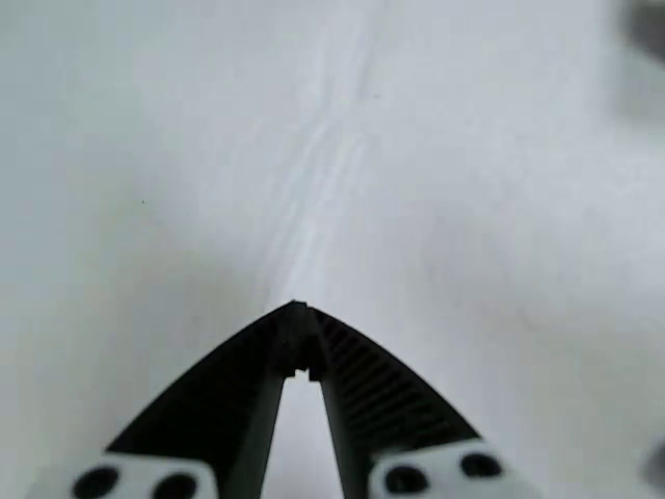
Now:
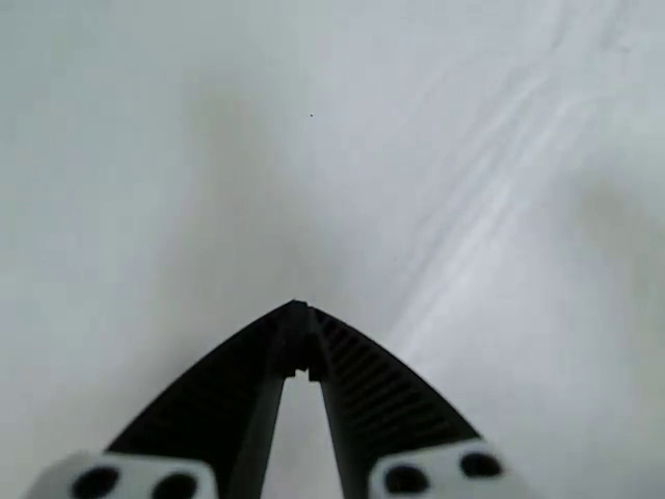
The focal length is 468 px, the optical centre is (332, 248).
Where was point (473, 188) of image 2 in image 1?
[290, 228]
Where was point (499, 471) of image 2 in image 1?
on the gripper
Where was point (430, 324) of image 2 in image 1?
hidden
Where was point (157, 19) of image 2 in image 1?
out of view
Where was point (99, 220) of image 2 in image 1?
out of view
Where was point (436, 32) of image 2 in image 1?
[235, 111]
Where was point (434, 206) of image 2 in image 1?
[263, 249]
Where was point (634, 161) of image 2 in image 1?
[401, 178]
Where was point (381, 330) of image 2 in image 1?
hidden
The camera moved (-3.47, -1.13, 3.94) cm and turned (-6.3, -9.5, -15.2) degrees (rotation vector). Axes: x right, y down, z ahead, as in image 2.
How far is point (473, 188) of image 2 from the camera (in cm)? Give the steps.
In image 1: (290, 228)
Lens distortion: small
Without the rotation = (290, 228) rotated by (6.3, 9.5, 15.2) degrees = (381, 176)
Disparity in x = 381 - 473 = -92 px
Pixels from centre = 381 - 332 = 49 px
Depth = (focal length * move right - pixels from centre * move ahead) / disparity = (468 * (-3.47) - 49 * 3.94) / (-92) = (-1623.96 - 193.06) / (-92) = -1817.02 / (-92) = 19.8 cm
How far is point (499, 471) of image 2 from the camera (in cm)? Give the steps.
In image 1: it moves with the camera, so can't triangulate
Estimated depth: about 7.6 cm
